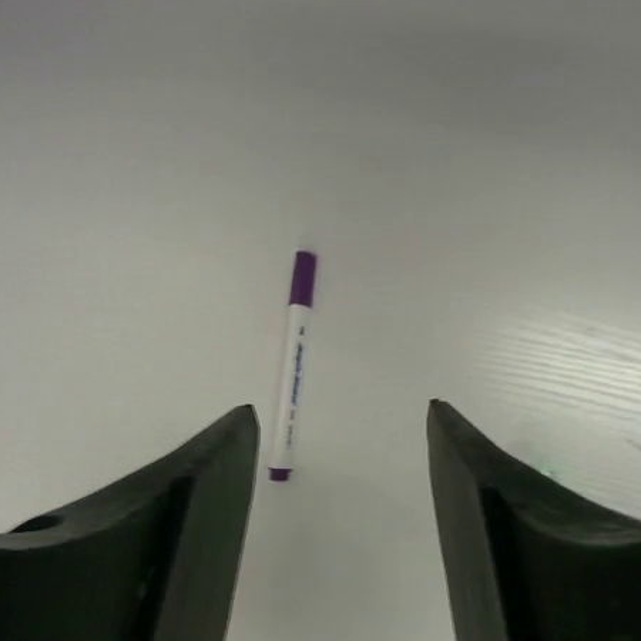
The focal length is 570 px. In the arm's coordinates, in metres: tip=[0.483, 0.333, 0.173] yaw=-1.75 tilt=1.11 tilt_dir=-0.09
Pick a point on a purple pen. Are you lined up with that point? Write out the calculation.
Purple pen: at (291, 363)
Spot straight below the gripper: (402, 441)
Offset right in the image ≈ -0.057 m
Offset up in the image ≈ 0.041 m
Image right, in the arm's axes = (cos(yaw), sin(yaw)) = (cos(-1.75), sin(-1.75)) = (-0.178, -0.984)
Image up, in the arm's axes = (-sin(yaw), cos(yaw)) = (0.984, -0.178)
Move = offset right · image right + offset up · image up = -0.057 · (-0.178, -0.984) + 0.041 · (0.984, -0.178) = (0.050, 0.049) m
Target = tip + move = (0.483, 0.333) + (0.050, 0.049) = (0.533, 0.382) m
Distance to move = √(0.050² + 0.049²) = 0.070 m
Lined up (within 0.02 m)? 0.070 ≥ 0.02, so no
